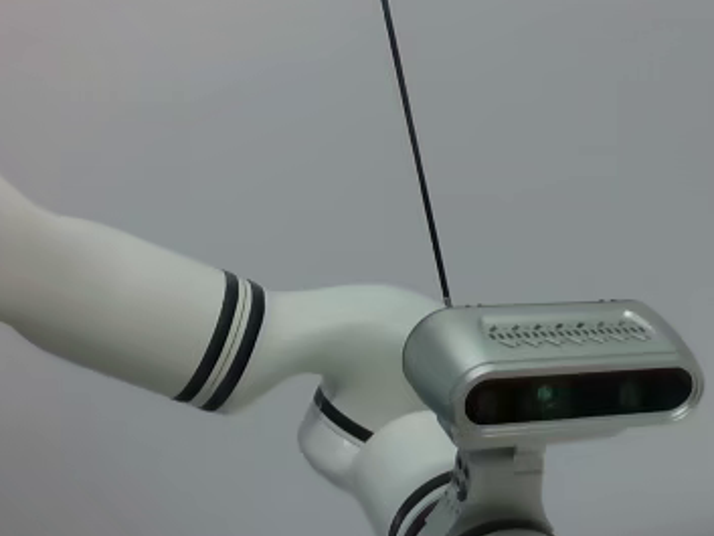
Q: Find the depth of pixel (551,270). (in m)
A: The depth is 0.831 meters.
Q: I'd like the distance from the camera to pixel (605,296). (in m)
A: Estimated at 0.836 meters.
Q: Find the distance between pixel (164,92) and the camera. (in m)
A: 0.812 meters, roughly.
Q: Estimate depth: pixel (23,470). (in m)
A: The depth is 0.823 meters.
